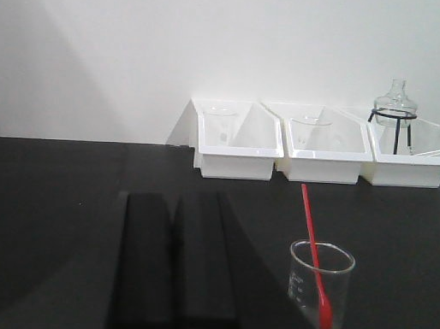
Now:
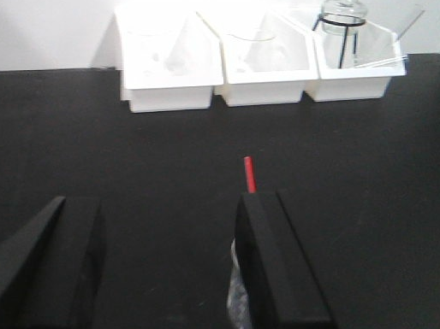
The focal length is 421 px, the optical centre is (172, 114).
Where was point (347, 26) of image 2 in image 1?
[399, 119]
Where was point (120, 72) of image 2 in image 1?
[192, 148]
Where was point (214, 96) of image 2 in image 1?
[276, 171]
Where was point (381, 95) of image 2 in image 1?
[437, 185]
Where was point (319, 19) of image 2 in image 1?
[373, 112]
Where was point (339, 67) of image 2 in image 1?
[394, 154]
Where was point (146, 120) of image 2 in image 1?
[215, 184]
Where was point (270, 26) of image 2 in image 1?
[327, 118]
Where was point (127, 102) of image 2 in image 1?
[199, 169]
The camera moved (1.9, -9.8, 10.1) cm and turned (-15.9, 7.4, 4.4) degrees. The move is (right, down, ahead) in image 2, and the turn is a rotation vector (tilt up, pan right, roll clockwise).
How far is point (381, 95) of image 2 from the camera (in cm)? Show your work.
Match in image 1: (437, 185)
Lens distortion: small
Without the rotation = (437, 185) rotated by (15.9, -7.4, -4.4) degrees = (366, 49)
Parallax in y = 49 − 95 = -46 px
Pixels from centre = 49 − 114 = -65 px
Depth = (focal length × move down − pixels from centre × move ahead) / parallax = (421 × (-9.8) − (-65) × 10.1) / (-46) = (-4125.8 − (-656.5)) / (-46) = -3469.3 / (-46) = 75.4 cm
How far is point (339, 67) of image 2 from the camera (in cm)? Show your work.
Match in image 1: (394, 154)
Lens distortion: small
Without the rotation = (394, 154) rotated by (15.9, -7.4, -4.4) degrees = (329, 23)
Parallax in y = 23 − 67 = -44 px
Pixels from centre = 23 − 114 = -91 px
Depth = (focal length × move down − pixels from centre × move ahead) / parallax = (421 × (-9.8) − (-91) × 10.1) / (-44) = (-4125.8 − (-919.1)) / (-44) = -3206.7 / (-44) = 72.9 cm
